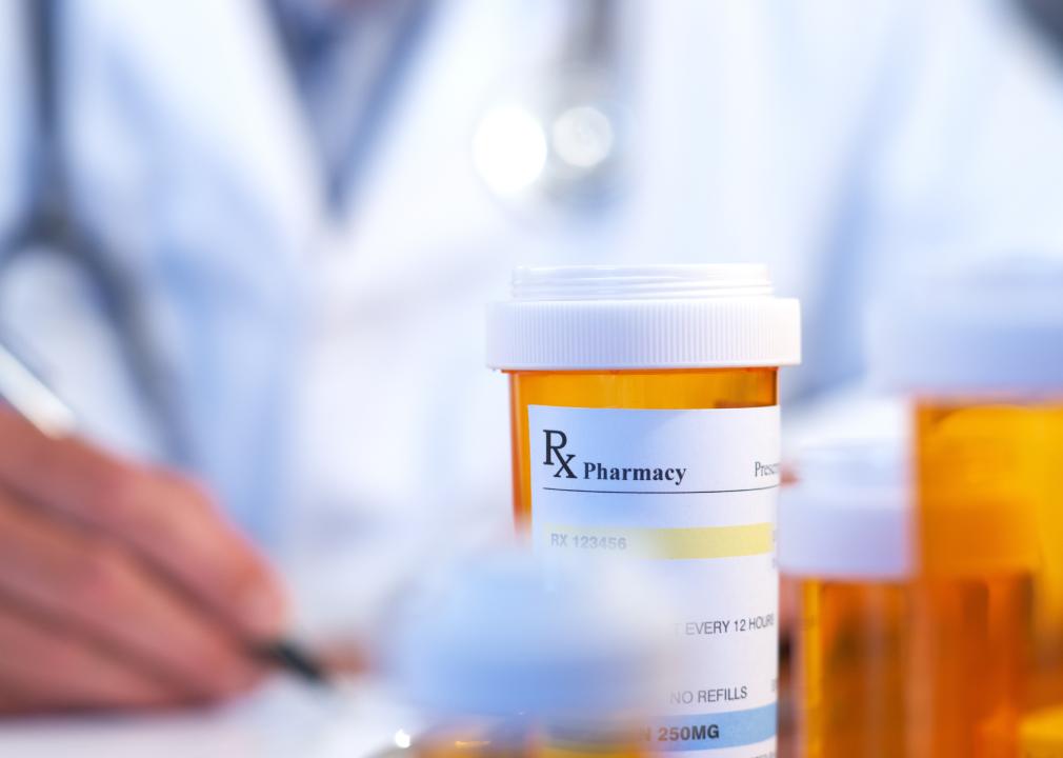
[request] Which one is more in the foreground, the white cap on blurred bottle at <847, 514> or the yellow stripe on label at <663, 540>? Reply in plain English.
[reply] Of the white cap on blurred bottle at <847, 514> and the yellow stripe on label at <663, 540>, the lower depth value goes to the yellow stripe on label.
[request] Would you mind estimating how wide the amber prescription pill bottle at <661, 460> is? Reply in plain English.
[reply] Side to side, the width of the amber prescription pill bottle at <661, 460> is about 0.034 m.
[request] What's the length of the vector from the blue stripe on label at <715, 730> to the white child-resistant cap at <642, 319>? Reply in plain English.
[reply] The Euclidean distance from the blue stripe on label at <715, 730> to the white child-resistant cap at <642, 319> measures 0.053 m.
